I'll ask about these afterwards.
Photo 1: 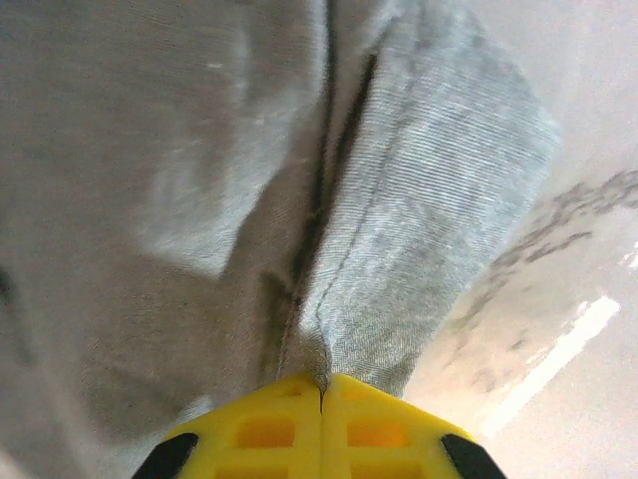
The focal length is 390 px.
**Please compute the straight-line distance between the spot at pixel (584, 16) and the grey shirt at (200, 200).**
about 8.4 cm

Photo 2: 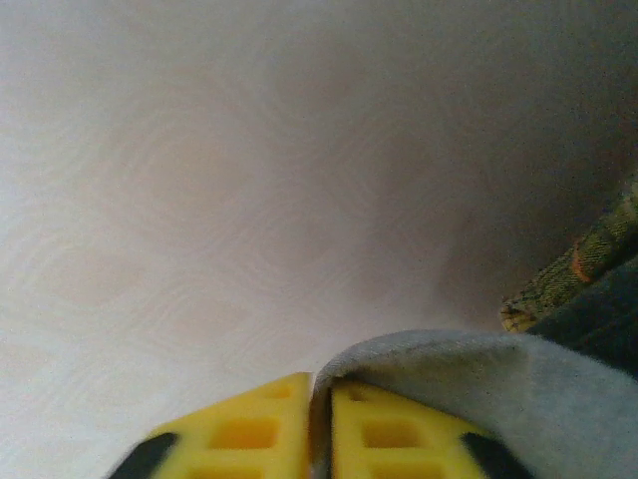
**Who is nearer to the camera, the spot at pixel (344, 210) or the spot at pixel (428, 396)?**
the spot at pixel (428, 396)

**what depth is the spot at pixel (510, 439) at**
about 6.3 cm

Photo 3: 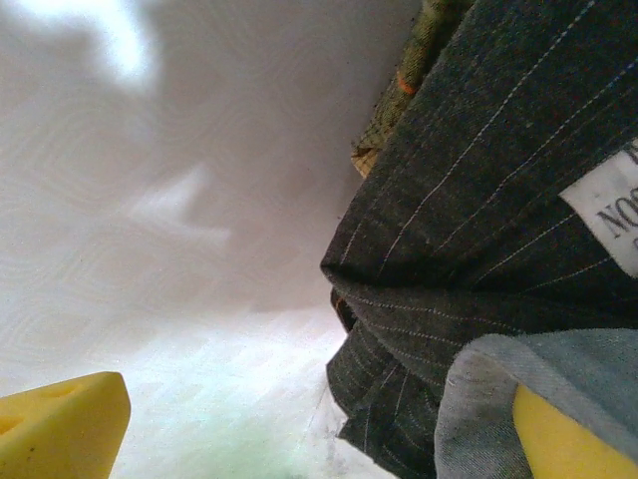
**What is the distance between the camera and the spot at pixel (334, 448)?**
about 54.4 cm

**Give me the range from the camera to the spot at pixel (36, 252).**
about 17.2 cm

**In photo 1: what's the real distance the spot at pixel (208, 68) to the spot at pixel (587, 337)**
about 10.3 cm

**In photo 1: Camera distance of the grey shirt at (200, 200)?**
about 9.6 cm

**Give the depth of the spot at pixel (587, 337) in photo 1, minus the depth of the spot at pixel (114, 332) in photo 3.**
-14.4 cm

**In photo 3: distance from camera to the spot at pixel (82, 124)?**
about 15.2 cm

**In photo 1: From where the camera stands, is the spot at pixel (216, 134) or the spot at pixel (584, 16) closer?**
the spot at pixel (584, 16)

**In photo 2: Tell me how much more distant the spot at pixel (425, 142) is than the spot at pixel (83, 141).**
about 4.1 cm

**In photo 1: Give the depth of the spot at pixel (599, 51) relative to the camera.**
about 6.5 cm

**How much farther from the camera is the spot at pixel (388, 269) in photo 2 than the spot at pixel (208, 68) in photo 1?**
9.3 cm

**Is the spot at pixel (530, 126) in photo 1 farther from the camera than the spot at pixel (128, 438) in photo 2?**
no

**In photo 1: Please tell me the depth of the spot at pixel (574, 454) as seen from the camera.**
about 10.0 cm

